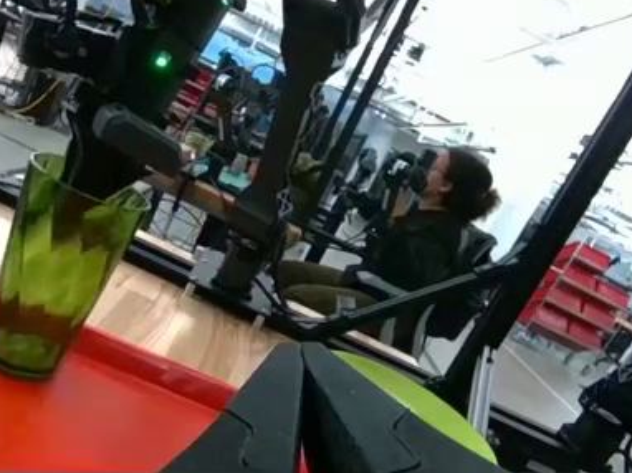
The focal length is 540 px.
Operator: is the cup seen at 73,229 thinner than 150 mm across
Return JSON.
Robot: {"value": true}
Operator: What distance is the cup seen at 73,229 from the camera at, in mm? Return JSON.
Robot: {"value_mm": 364}
